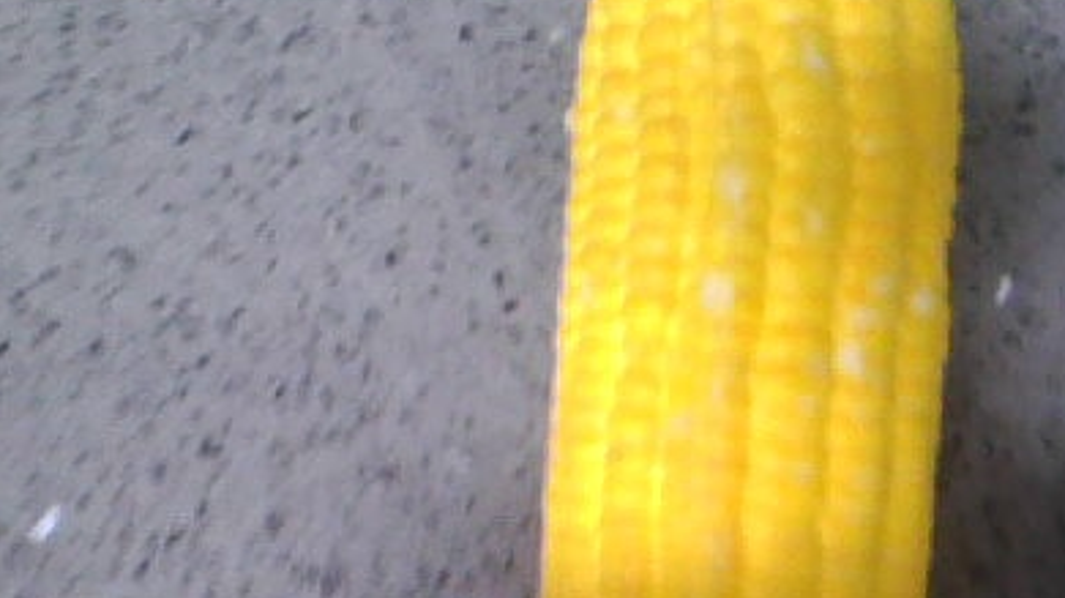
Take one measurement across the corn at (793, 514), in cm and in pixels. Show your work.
Actual span ≈ 4.7 cm
Opposite edges: (546, 498), (930, 524)
Apparent span = √((930 - 546)² + (524 - 498)²) = 385 px
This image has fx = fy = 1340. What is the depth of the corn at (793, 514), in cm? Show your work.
Distance from the camera = focal length × actual span / apparent span = 1340 × 4.7 / 385 = 16.4 cm
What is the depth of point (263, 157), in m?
0.199
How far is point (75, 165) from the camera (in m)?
0.197
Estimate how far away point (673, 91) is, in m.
0.158
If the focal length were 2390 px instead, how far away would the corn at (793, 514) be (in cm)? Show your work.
Distance from the camera = focal length × actual span / apparent span = 2390 × 4.7 / 385 = 29.2 cm
